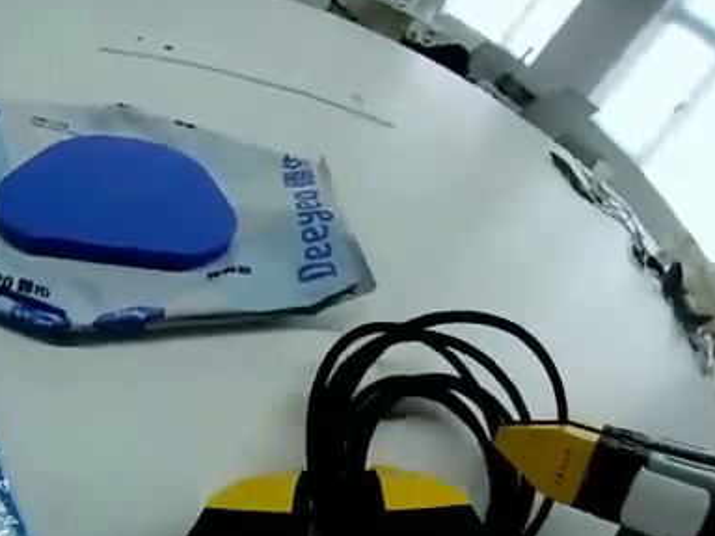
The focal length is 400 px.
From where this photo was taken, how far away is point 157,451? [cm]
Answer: 10.2 centimeters
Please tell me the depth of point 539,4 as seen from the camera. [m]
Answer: 2.612 meters
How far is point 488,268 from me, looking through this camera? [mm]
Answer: 287 millimeters
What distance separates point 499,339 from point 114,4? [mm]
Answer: 535 millimeters
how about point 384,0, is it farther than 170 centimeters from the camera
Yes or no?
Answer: Yes
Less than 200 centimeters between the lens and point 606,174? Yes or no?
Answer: Yes
